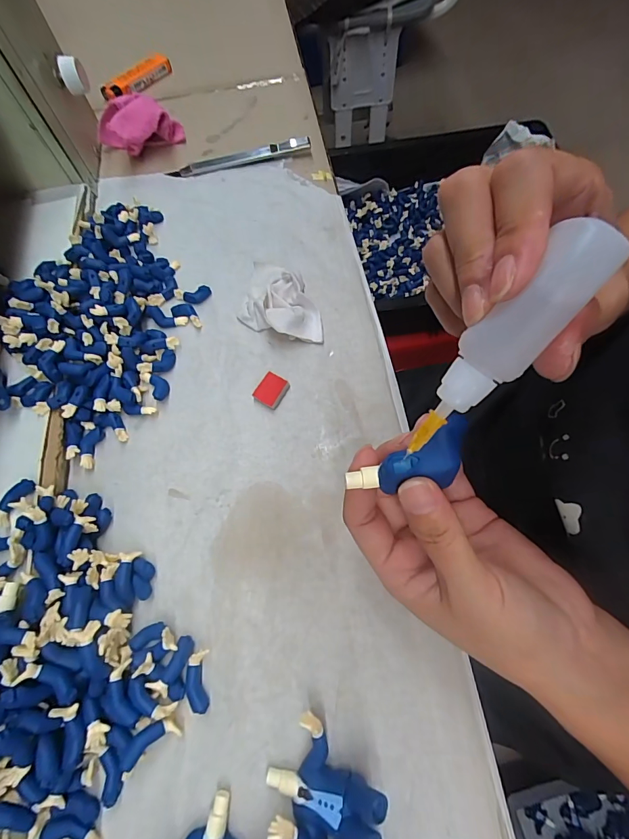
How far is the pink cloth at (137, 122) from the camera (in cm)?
37.4
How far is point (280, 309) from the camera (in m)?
0.292
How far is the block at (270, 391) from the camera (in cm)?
28.0
